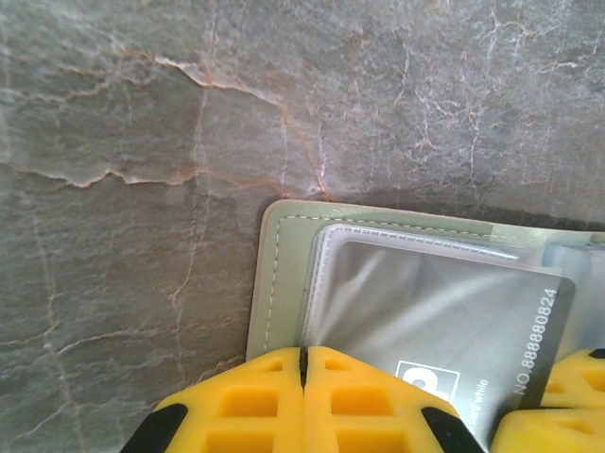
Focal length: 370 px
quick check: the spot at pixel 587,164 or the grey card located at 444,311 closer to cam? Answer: It looks like the grey card located at 444,311 is nearer.
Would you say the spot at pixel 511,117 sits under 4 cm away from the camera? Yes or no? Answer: no
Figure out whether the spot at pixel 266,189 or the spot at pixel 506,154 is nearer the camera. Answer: the spot at pixel 266,189
